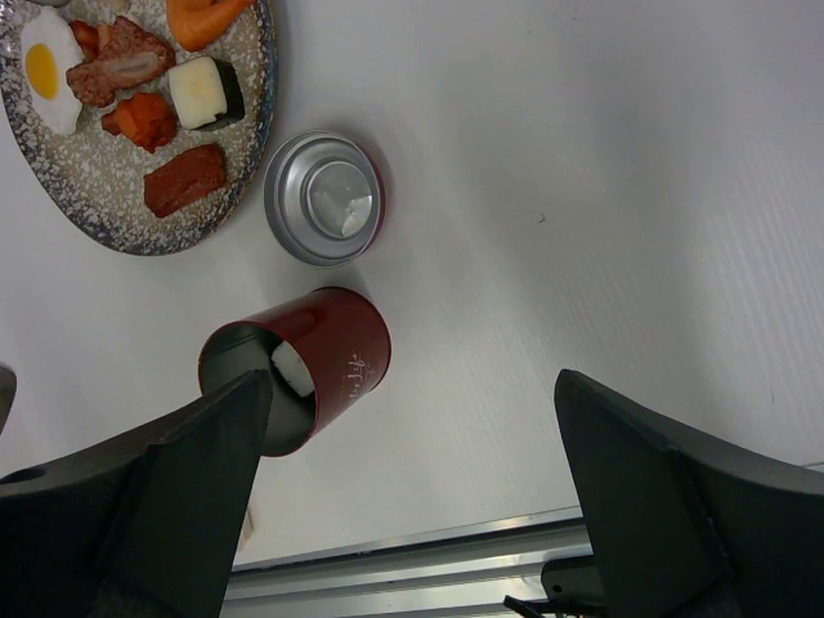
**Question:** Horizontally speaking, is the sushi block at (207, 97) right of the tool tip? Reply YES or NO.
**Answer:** NO

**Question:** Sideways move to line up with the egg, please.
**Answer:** 10.7 inches to the left

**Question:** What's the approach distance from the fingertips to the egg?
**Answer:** 12.4 inches

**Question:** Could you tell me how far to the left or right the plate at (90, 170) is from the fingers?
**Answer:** 10.7 inches to the left

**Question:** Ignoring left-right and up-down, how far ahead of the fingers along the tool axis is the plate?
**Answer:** 11.1 inches

